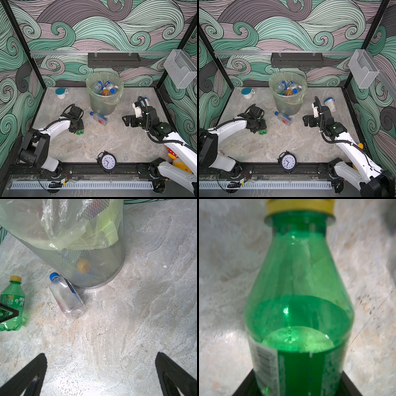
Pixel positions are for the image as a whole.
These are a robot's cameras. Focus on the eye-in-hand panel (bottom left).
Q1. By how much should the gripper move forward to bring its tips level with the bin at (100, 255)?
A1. Approx. 0.175 m.

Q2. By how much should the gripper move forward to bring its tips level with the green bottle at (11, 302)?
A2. Approx. 0.216 m.

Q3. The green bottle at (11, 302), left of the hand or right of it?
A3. Left.

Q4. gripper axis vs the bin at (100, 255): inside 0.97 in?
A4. No.

